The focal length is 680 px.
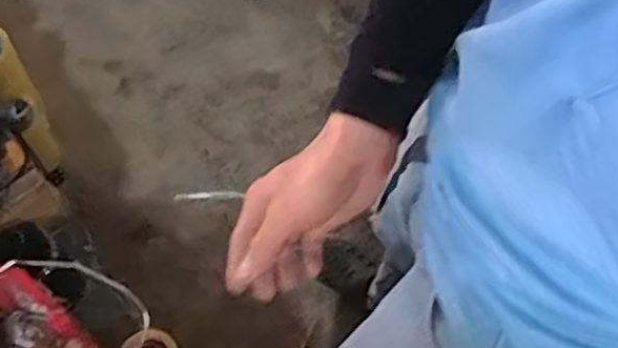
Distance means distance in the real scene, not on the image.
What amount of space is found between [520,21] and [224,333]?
1102 mm

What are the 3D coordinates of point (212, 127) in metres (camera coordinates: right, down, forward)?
(-0.216, -0.103, 1.508)

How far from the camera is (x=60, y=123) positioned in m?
1.445

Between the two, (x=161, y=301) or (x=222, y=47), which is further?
(x=222, y=47)

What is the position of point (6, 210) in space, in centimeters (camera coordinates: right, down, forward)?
(-45.6, 5.4, 97.9)

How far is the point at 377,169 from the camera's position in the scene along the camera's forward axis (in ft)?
1.553

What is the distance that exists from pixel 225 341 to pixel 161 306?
14.9 centimetres

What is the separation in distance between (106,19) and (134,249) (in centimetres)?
57.5

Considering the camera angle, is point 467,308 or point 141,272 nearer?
point 467,308

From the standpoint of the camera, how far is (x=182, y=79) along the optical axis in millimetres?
1550

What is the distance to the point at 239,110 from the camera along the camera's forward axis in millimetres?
1525

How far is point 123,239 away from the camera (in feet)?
4.421

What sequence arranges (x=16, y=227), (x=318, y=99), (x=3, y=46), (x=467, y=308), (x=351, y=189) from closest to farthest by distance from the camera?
(x=351, y=189)
(x=467, y=308)
(x=16, y=227)
(x=3, y=46)
(x=318, y=99)

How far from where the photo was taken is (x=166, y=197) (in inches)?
56.09

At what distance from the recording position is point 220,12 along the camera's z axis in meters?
1.622

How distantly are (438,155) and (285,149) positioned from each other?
1.031 meters

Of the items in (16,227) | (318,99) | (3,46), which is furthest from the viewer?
(318,99)

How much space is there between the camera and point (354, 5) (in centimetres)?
161.6

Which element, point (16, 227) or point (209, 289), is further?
point (209, 289)

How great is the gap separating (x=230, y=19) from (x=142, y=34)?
0.210 metres

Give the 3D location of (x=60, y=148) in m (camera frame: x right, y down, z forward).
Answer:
(-0.538, -0.056, 1.426)

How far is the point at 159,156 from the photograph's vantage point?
1.467 m

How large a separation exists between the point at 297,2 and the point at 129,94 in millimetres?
448
